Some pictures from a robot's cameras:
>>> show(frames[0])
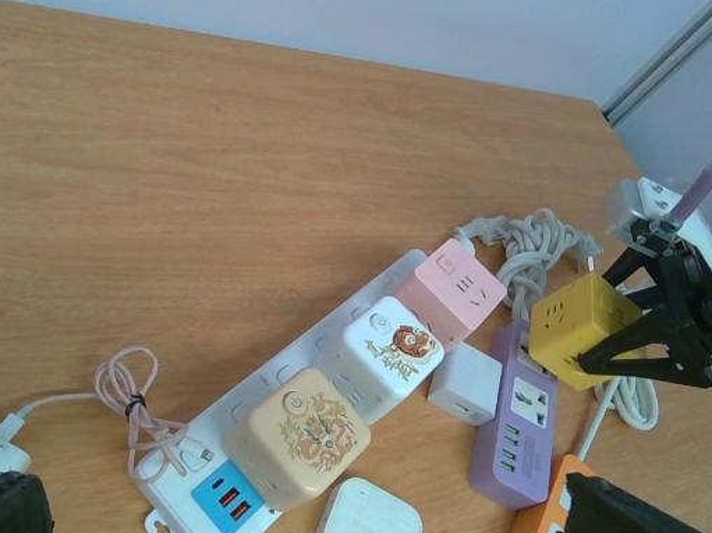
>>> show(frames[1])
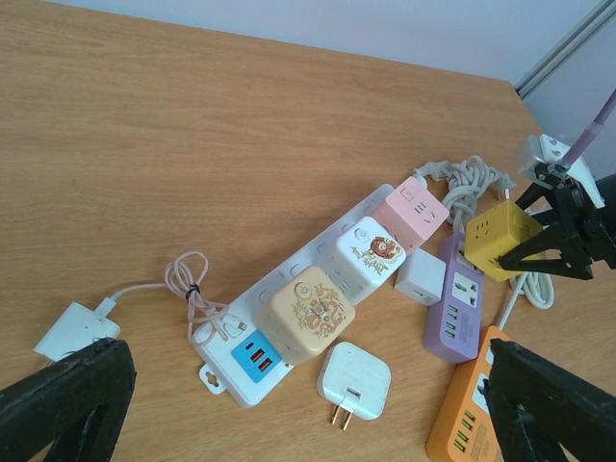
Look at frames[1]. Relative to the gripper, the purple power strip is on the right.
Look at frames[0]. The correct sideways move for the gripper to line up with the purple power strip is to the right.
